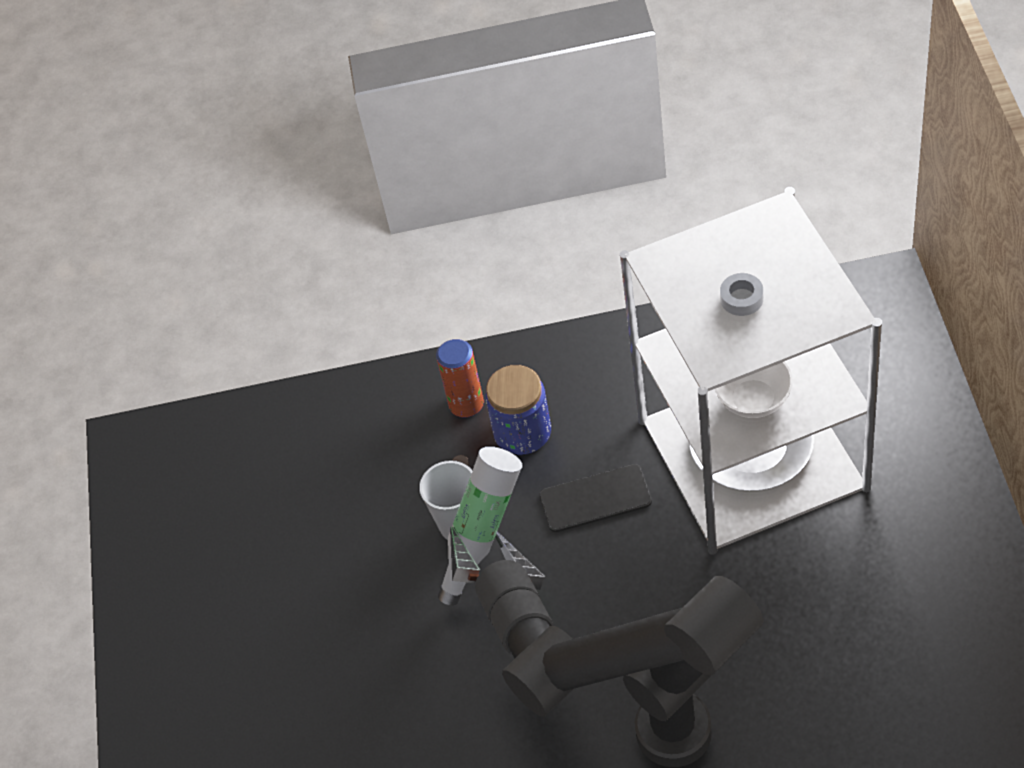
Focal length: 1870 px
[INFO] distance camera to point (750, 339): 2.36 m.
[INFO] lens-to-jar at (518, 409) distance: 2.67 m.
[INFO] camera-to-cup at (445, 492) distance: 2.68 m.
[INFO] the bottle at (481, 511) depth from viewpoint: 2.51 m.
